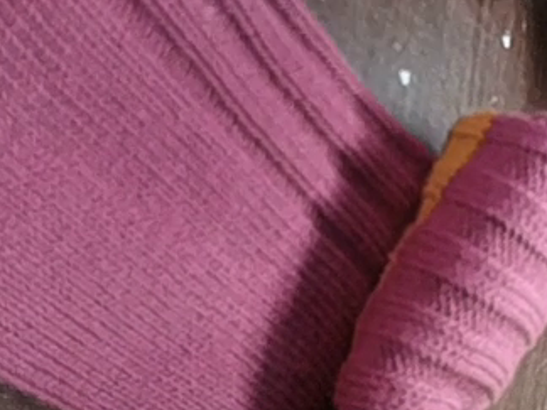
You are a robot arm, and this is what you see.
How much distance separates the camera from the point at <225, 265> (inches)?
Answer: approximately 3.2 in
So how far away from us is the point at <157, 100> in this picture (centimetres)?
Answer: approximately 7.5 cm
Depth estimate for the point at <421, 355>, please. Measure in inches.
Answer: approximately 3.0 in
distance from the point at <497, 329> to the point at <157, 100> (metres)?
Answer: approximately 0.059 m
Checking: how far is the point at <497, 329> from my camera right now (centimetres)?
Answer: approximately 7.9 cm
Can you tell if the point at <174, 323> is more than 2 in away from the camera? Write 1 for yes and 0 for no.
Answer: 1
